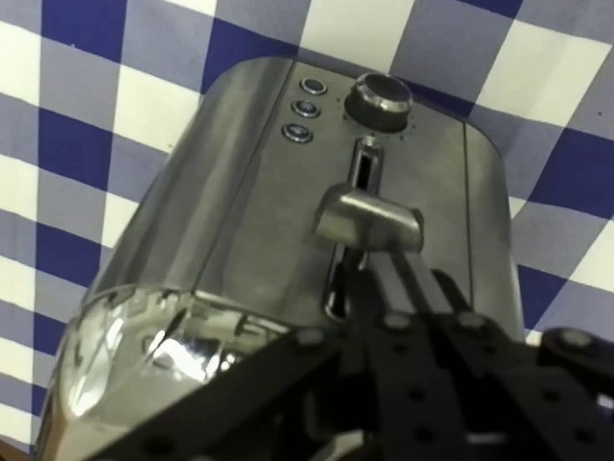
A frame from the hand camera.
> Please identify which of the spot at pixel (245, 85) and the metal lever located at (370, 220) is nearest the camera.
the metal lever located at (370, 220)
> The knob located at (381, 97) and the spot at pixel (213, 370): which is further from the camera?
the knob located at (381, 97)
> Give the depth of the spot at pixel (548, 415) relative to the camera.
~9.4 cm
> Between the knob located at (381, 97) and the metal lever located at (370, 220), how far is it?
~8.7 cm
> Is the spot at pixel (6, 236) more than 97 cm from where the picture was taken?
no
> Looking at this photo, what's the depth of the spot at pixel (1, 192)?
~37.7 cm
